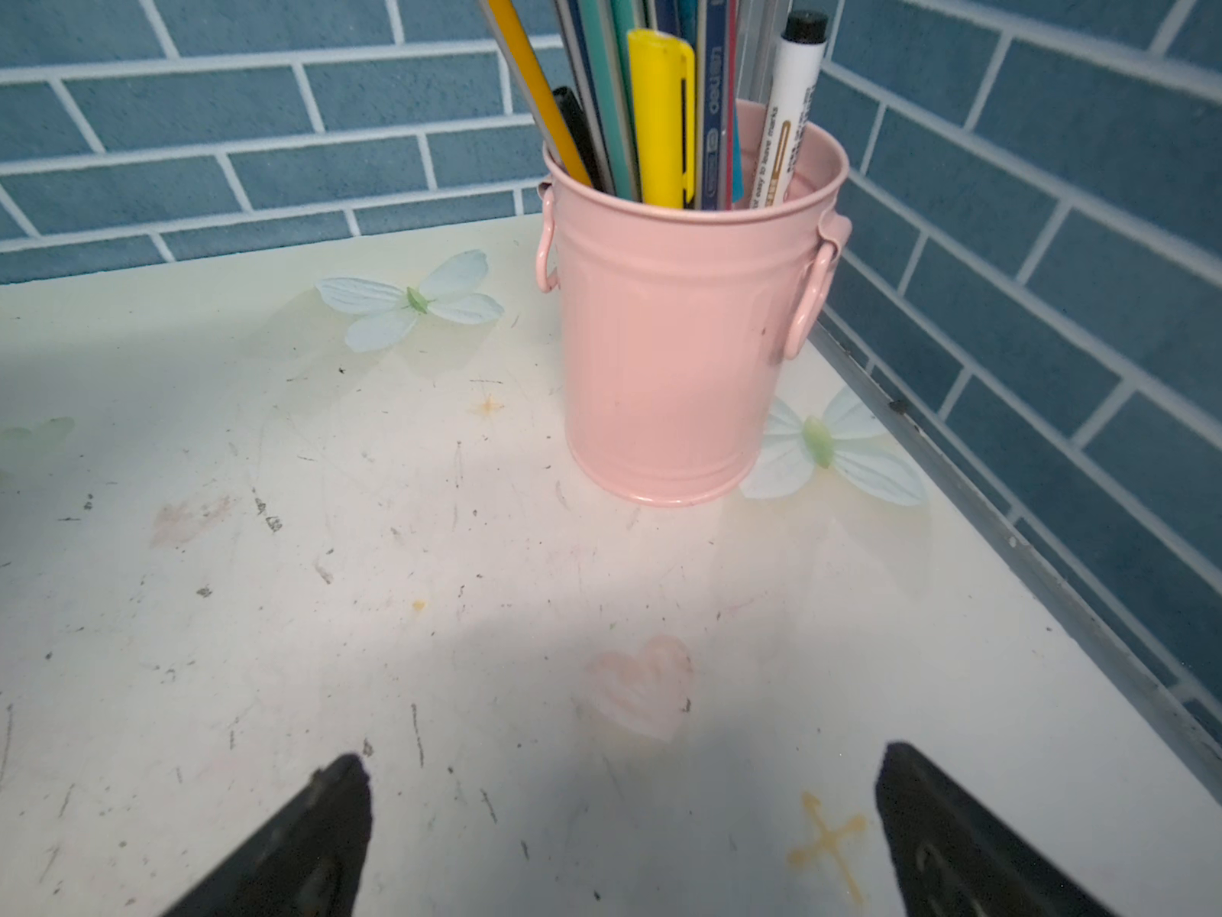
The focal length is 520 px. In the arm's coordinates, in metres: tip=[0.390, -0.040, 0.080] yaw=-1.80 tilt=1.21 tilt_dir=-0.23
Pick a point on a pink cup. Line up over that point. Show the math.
Pink cup: pixel (673, 358)
Where the gripper would land: (612, 847)
Error right in the image ≈ 0.019 m
Error up in the image ≈ 0.116 m
Image right, in the arm's axes = (cos(yaw), sin(yaw)) = (cos(-1.80), sin(-1.80)) = (-0.227, -0.974)
Image up, in the arm's axes = (-sin(yaw), cos(yaw)) = (0.974, -0.227)
Move = error right * image right + error up * image up = 0.019 * (-0.227, -0.974) + 0.116 * (0.974, -0.227) = (0.109, -0.045) m
Target = tip + move = (0.390, -0.040) + (0.109, -0.045) = (0.499, -0.085) m
Length of the move = sqrt(0.109^2 + (-0.045)^2) = 0.118 m
Lined up before moving (within 0.02 m)? 0.118 >= 0.02, so no
